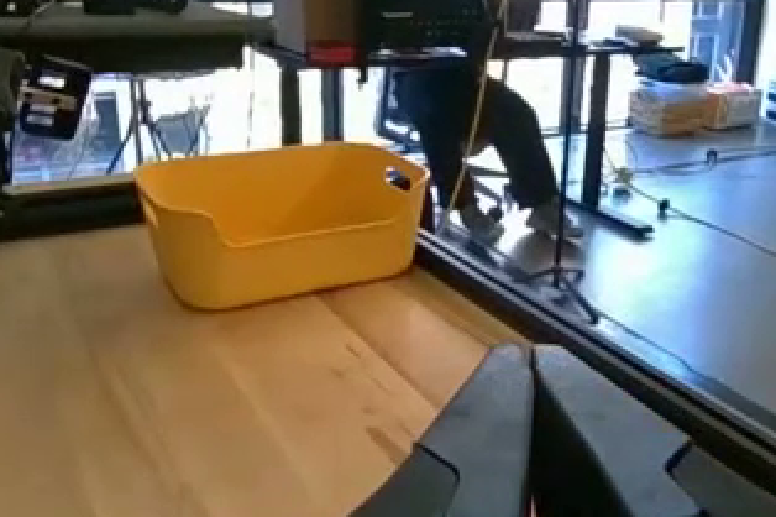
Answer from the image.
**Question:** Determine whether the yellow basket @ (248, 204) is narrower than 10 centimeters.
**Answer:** No.

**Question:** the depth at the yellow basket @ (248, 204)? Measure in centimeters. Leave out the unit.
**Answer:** 66.5

